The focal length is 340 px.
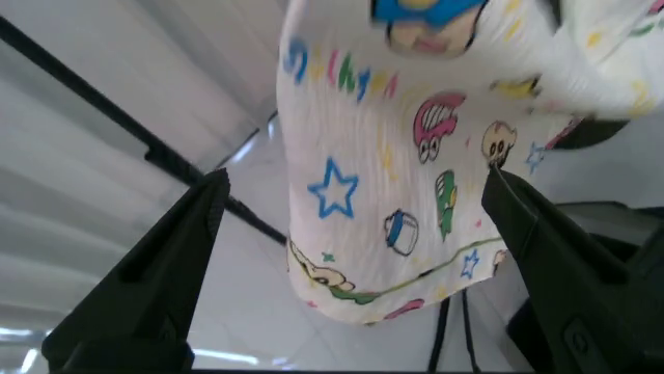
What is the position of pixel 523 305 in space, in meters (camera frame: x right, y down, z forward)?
(0.368, 0.223, 0.637)

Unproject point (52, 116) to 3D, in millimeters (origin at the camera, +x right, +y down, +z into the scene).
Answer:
(-892, -231, 1067)

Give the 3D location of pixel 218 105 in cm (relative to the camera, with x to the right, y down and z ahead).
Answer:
(-47.0, -35.1, 141.3)

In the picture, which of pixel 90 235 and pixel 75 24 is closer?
pixel 75 24

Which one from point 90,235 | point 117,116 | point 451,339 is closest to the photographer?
point 117,116

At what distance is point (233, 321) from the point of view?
3.792 ft

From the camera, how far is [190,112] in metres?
1.36

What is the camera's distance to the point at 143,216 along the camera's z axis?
1.50m

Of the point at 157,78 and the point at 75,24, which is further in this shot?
the point at 157,78

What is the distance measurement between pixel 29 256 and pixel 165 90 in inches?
30.33

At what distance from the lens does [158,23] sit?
111.3 cm

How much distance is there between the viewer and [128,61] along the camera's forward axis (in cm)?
111.9

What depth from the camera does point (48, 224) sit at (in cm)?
123.3

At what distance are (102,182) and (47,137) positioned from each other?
25.2 cm

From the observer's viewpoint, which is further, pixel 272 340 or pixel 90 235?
pixel 90 235

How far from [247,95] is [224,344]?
993mm

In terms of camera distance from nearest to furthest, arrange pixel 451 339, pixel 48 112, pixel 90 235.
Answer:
pixel 451 339
pixel 48 112
pixel 90 235

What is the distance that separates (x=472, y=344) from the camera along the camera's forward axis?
2.198 feet

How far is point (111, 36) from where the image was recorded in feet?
3.45

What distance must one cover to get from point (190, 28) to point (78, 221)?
2.814ft

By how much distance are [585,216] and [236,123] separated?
1.30m

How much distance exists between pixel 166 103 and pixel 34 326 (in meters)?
1.07

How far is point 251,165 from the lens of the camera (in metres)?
1.49
